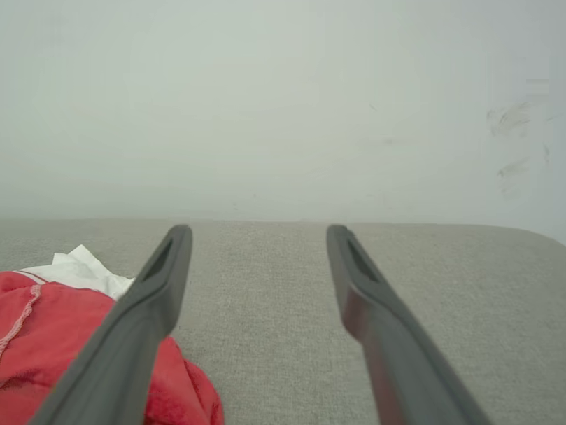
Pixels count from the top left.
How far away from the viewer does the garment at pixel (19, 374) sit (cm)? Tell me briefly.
From the viewpoint of this photo, the garment at pixel (19, 374) is 15.3 cm away.
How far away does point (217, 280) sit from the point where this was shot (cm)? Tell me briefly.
Relative to the camera, point (217, 280) sits at a depth of 35.1 cm.
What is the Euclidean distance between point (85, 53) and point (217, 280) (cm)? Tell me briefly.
Going straight from point (85, 53) to point (217, 280) covers 44.8 cm.
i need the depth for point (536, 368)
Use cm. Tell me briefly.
Seen from the camera, point (536, 368) lies at a depth of 27.1 cm.
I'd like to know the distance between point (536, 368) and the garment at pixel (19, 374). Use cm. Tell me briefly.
From point (536, 368) to the garment at pixel (19, 374) it is 34.9 cm.
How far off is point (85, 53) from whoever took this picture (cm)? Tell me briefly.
Looking through the camera, point (85, 53) is about 52.4 cm away.
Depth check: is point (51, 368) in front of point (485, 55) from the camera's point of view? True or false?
True
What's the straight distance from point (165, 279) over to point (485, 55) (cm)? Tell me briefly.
As the crow flies, point (165, 279) to point (485, 55) is 59.9 cm.
